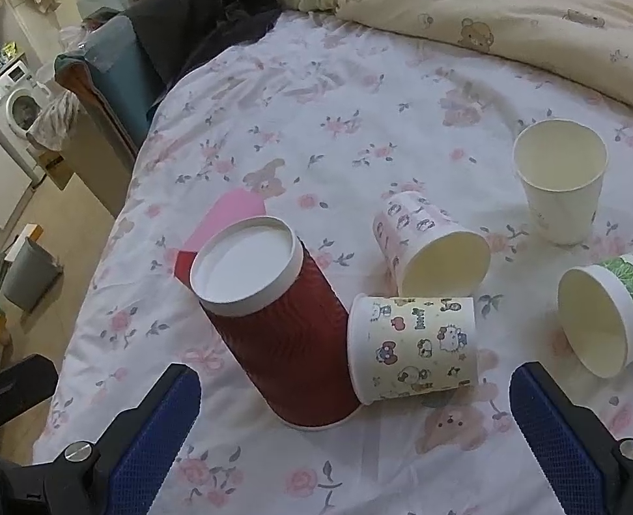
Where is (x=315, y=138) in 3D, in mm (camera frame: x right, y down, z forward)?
(-3, -143, 470)

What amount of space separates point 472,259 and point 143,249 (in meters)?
0.344

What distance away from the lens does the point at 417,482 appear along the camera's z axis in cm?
20.4

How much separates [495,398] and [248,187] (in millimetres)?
340

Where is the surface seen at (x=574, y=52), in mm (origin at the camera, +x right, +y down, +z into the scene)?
(283, -232, 338)

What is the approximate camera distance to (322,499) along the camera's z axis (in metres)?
0.219

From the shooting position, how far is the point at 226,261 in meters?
0.201

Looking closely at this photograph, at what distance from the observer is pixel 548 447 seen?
78 millimetres

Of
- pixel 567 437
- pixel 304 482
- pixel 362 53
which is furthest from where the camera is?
pixel 362 53

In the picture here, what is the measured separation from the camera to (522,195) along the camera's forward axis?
320 mm

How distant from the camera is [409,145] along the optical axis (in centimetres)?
41.1

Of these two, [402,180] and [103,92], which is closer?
[402,180]

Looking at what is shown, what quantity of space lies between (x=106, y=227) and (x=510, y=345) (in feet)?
5.262

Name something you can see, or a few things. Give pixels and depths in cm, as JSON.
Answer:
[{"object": "bed", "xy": [371, 507], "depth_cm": 20.3}, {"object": "cartoon-print cup", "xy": [413, 347], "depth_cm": 21.1}]

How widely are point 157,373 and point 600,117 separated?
496 mm

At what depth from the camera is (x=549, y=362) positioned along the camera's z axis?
0.736 feet

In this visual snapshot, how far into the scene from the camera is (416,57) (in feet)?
1.729

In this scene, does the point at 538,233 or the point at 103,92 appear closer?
the point at 538,233
